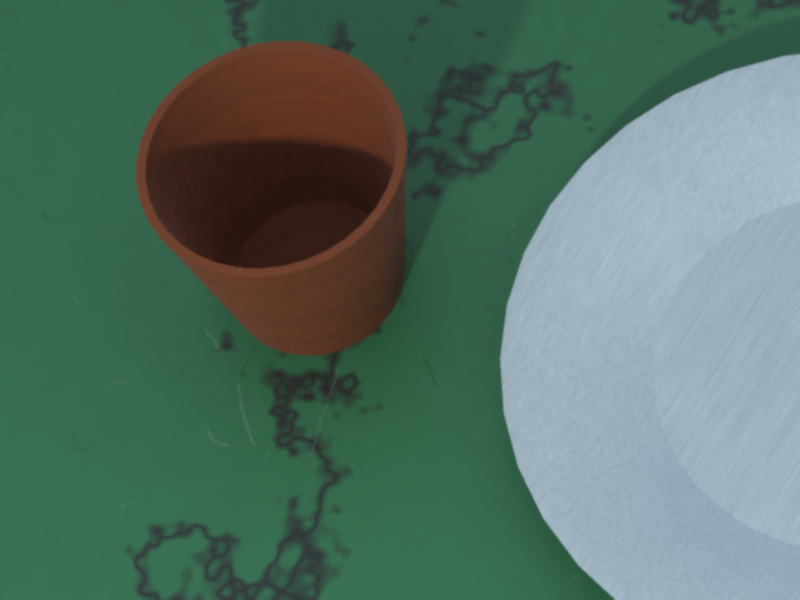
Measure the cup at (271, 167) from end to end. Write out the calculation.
Real size: about 10.0 cm
Edges: (271, 42), (271, 346)
Size in pixels = 346 - 42 = 304 px
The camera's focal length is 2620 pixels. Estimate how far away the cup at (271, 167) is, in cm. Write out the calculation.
Depth = focal length * real size / size in pixels = 2620 * 10.0 / 304 = 86.2 cm
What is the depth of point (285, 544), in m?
0.824
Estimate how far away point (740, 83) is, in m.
0.858
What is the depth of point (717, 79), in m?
0.859
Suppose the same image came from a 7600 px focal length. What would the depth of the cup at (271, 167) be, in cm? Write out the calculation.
Depth = focal length * real size / size in pixels = 7600 * 10.0 / 304 = 250.0 cm
